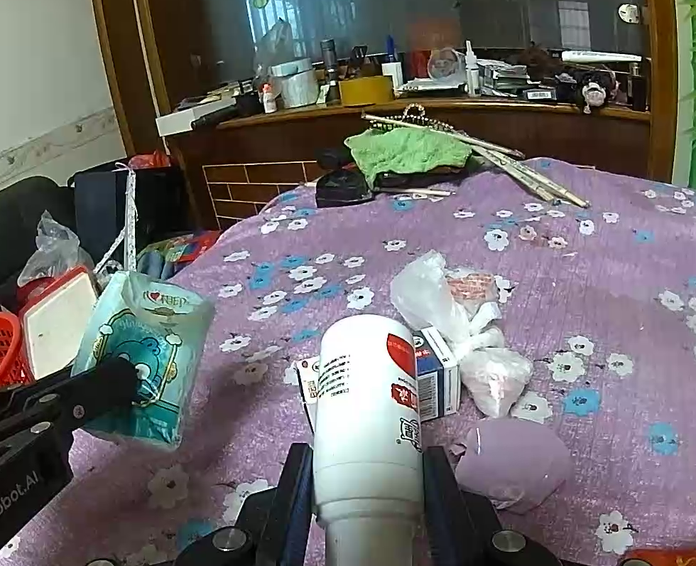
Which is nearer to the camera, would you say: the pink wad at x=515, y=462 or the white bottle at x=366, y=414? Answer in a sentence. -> The white bottle is in front.
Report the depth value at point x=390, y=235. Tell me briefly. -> Roughly 43 cm from the viewpoint.
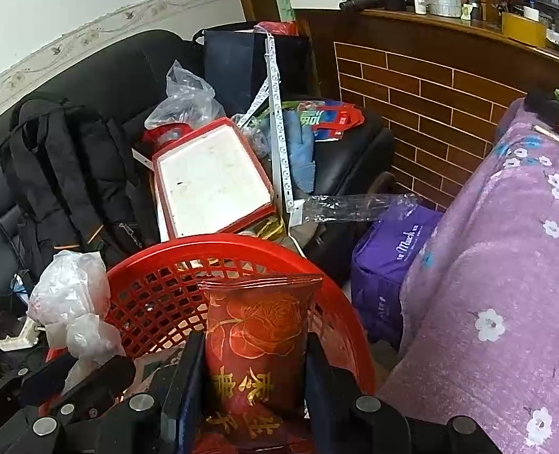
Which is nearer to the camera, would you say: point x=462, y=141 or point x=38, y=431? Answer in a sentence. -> Point x=38, y=431 is in front.
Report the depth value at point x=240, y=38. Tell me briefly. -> Roughly 80 cm from the viewpoint.
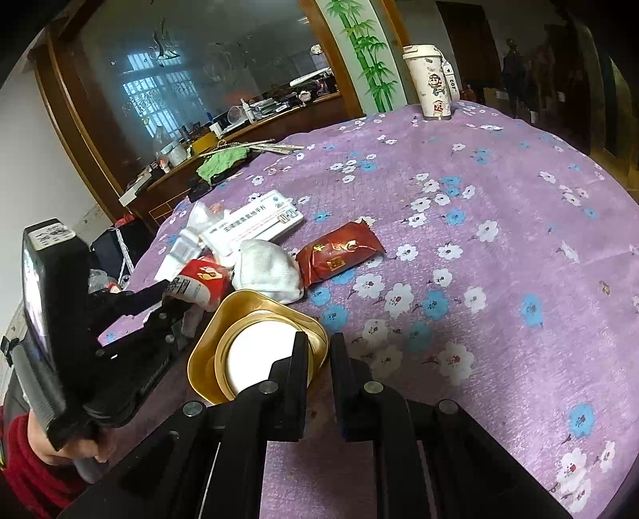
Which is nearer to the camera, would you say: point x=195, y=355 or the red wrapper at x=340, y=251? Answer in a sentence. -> Point x=195, y=355 is in front.
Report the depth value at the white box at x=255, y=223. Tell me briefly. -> Roughly 25 cm from the viewpoint.
